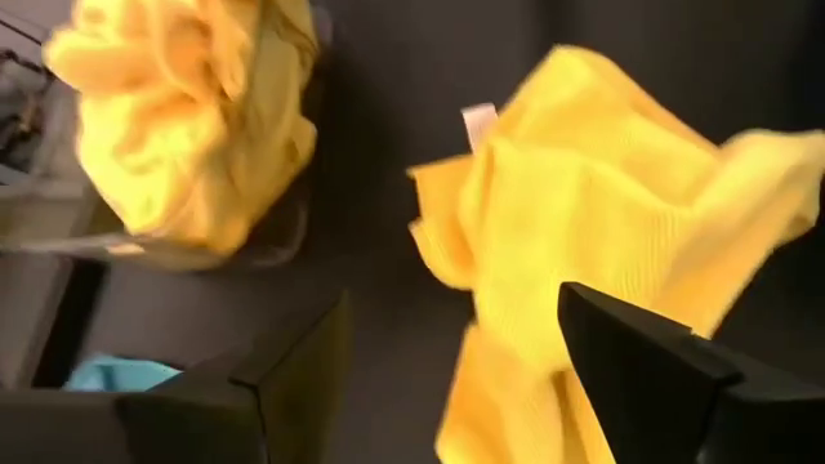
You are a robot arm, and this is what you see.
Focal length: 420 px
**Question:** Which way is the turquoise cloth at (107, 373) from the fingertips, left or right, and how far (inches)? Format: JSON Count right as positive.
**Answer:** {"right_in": -9}

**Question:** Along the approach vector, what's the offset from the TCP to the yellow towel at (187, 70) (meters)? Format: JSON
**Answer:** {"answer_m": 0.13}

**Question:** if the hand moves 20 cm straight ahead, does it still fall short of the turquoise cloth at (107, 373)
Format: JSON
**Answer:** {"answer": false}

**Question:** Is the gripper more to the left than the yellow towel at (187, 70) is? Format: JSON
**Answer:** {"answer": false}

